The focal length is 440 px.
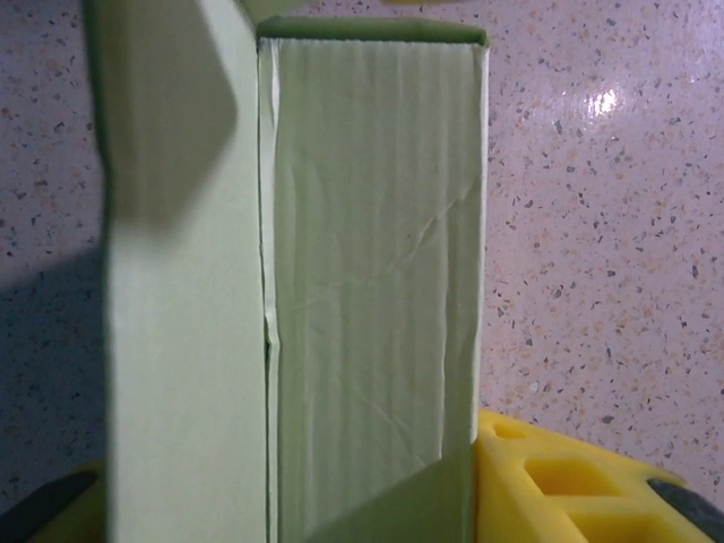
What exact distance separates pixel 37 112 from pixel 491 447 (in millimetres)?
190

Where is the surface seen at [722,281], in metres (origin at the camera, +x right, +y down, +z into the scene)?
(0.156, 0.004, 0.188)

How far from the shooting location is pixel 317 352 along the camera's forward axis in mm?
71

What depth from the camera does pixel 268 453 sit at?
70mm

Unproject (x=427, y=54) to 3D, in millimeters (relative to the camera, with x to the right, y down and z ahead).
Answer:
(10, -35, 70)

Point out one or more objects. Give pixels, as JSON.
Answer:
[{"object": "side panel", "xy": [181, 316]}]

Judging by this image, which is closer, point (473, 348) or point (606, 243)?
point (473, 348)

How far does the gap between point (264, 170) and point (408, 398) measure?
0.043m

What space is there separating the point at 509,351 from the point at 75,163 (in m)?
0.185

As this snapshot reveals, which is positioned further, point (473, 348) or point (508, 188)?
point (508, 188)

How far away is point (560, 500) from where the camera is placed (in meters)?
0.058

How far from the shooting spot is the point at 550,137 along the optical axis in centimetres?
17.9

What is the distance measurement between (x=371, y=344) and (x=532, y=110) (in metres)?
0.148

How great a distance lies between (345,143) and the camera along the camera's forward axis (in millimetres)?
70

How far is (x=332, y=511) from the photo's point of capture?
0.236 feet

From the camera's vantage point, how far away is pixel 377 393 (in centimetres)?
7.2

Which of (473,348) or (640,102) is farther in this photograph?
(640,102)

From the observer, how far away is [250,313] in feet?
0.213
